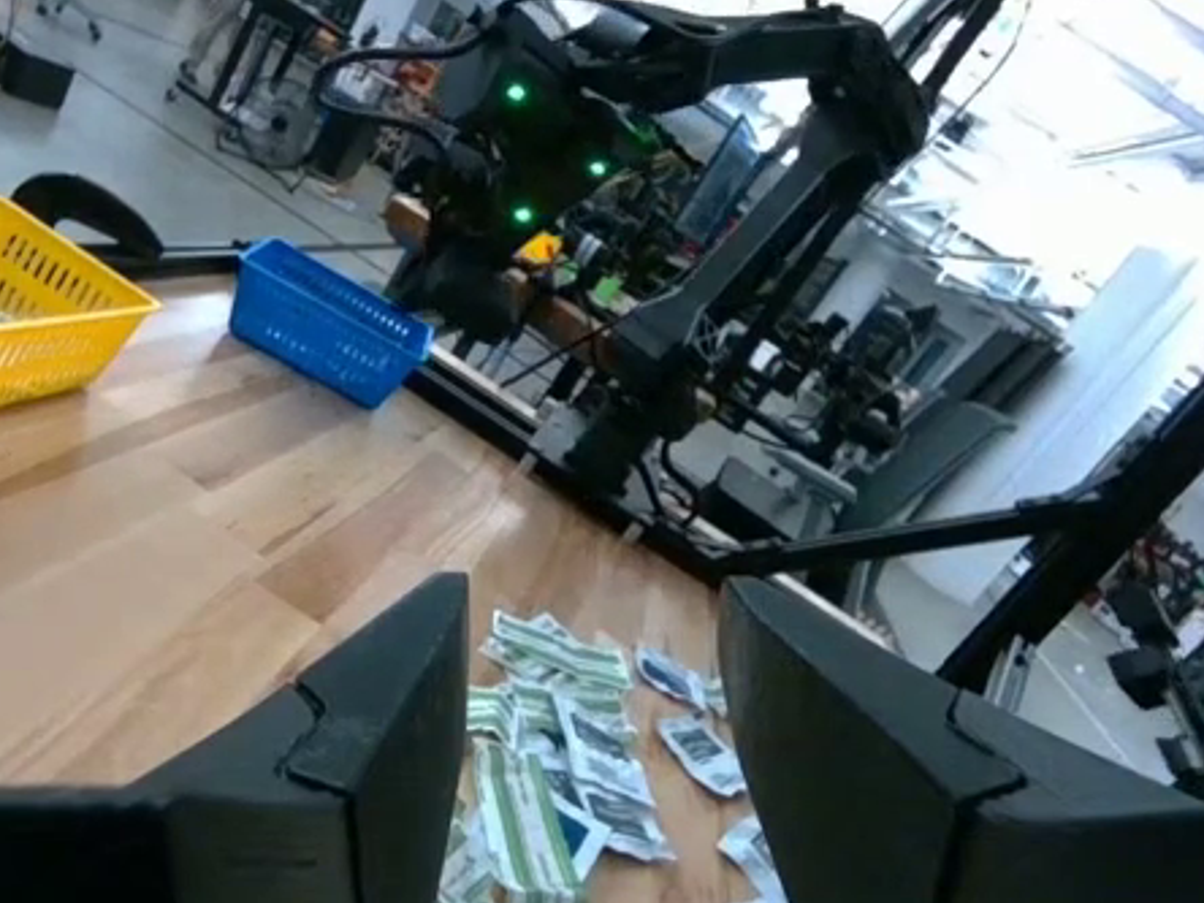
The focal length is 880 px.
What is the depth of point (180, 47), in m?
4.669
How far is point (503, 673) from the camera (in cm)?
45.8
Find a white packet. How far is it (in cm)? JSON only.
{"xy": [692, 744], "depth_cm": 49.9}
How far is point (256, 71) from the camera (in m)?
4.447
